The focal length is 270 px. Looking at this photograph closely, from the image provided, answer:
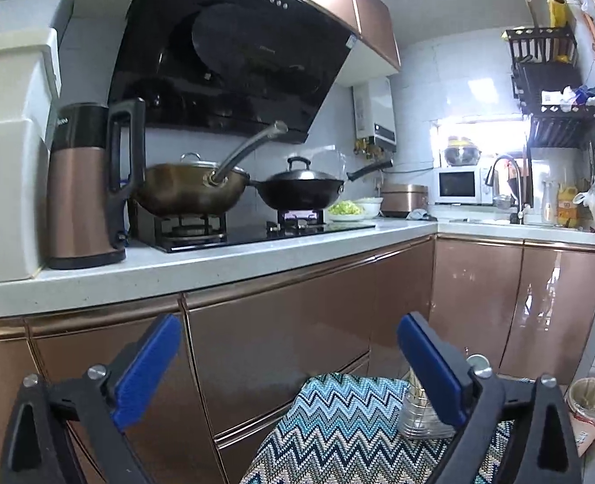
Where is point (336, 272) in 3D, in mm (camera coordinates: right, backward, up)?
(94, -657, -74)

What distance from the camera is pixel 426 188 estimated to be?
61.78 inches

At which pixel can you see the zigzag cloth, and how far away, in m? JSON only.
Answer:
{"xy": [338, 438], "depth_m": 0.415}

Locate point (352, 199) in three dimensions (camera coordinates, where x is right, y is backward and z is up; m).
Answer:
(0.339, -1.654, 0.261)

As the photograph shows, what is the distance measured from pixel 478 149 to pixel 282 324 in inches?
65.96

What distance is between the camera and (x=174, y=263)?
1.242ft

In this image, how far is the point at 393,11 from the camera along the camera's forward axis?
1231mm

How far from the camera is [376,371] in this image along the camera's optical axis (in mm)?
895

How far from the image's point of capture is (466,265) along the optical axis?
1098 mm

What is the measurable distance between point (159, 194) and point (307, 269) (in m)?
0.376

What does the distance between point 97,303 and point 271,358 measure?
35.8cm

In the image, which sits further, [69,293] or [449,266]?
[449,266]

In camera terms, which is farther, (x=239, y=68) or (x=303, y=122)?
(x=303, y=122)

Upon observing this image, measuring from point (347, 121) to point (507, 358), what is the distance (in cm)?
163.2

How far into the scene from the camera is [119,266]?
1.120 feet

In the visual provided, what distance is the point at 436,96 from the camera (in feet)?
5.098

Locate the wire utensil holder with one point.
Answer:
(416,418)

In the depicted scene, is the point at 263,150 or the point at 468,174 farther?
the point at 468,174

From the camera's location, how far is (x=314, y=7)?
742 millimetres
